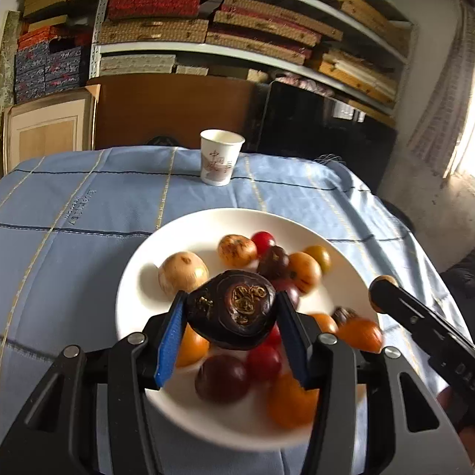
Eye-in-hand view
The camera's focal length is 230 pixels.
If the fingers spread to 0.1 m, is the white paper cup seen at (222,157) too wide for them?
Answer: no
To get the white plate seen at (147,263) over to the dark purple fruit seen at (233,309), would it have to go right or left in the image?
Answer: right
Relative to the white plate seen at (147,263), tell me if the white paper cup seen at (222,157) is right or left in the image.
Answer: right
Tell me: is the white plate seen at (147,263) closer to or farther from the camera than the dark purple fruit seen at (233,309)?
Answer: farther
Should the dark purple fruit seen at (233,309) go down or up in the frame in order to reach the white paper cup seen at (222,157)?
Answer: up
Depth relative to the camera, the dark purple fruit seen at (233,309) vs the white paper cup seen at (222,157): closer or farther?
Answer: closer
Toward the white paper cup seen at (222,157) in the image: is the white plate seen at (147,263) moved up or down?
Answer: up
